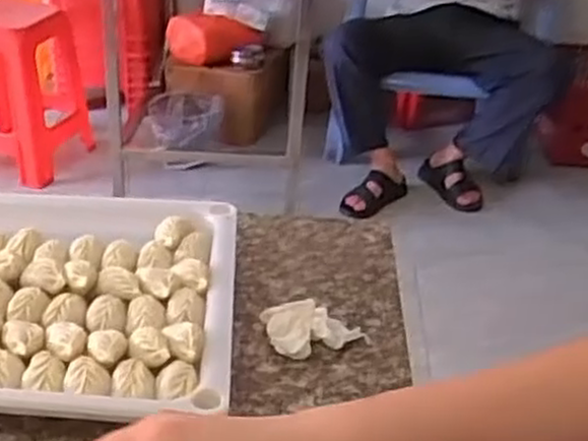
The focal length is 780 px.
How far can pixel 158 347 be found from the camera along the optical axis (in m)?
0.501

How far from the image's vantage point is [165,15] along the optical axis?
2663mm

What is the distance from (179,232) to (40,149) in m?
1.803

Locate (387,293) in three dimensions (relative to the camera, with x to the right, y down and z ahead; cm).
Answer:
(7.4, 6.2, 66.0)

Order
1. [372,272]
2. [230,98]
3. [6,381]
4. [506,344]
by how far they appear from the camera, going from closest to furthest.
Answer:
[6,381] < [372,272] < [506,344] < [230,98]

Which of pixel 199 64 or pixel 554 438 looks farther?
pixel 199 64

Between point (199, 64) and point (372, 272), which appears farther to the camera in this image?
point (199, 64)

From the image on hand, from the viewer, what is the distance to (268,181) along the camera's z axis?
8.487ft

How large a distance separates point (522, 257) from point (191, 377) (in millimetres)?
1735

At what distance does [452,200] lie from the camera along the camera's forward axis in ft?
7.611

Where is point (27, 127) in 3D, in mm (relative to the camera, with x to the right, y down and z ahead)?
(-812, -284, 2301)

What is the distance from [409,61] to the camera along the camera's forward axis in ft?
7.502

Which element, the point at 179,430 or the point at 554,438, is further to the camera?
the point at 554,438

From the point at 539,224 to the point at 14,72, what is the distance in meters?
1.530

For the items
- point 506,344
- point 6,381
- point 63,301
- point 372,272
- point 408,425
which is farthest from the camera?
point 506,344

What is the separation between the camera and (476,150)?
2.312 metres

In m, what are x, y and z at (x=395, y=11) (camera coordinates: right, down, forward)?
(0.279, -0.605, 2.455)

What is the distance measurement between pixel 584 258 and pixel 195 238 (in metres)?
1.685

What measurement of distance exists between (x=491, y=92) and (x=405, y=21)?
39.0 cm

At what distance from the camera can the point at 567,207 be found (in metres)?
2.301

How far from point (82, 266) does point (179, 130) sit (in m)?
1.804

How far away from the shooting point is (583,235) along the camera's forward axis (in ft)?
7.186

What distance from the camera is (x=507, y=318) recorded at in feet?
6.347
